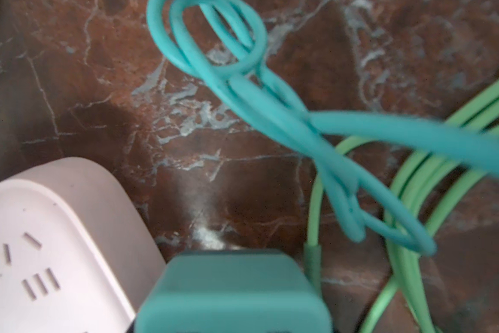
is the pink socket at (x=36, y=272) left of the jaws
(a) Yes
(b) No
(a) Yes

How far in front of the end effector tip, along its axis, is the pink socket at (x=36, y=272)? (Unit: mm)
10 mm

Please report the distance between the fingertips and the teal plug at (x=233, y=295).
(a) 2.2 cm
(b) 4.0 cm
(b) 4.0 cm

